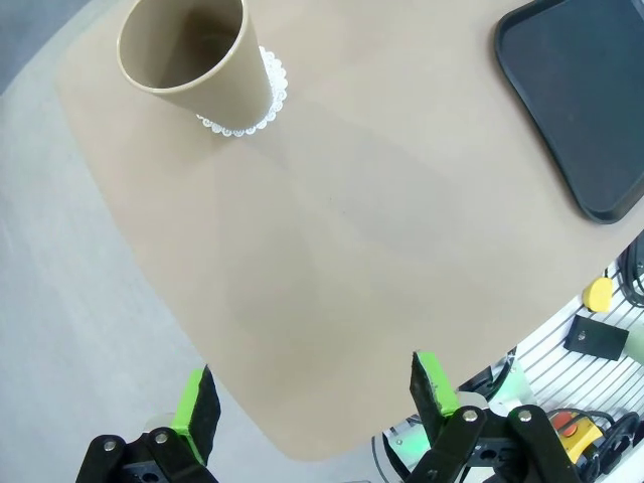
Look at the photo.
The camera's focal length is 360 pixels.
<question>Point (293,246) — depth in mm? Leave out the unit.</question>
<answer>336</answer>
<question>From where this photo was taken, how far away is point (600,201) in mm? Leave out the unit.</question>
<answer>324</answer>
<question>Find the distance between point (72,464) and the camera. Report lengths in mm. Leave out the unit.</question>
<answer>1295</answer>
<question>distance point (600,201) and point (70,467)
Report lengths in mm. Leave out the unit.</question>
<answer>2159</answer>
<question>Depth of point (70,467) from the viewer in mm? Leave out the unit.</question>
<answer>1297</answer>
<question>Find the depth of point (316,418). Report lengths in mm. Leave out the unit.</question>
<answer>354</answer>
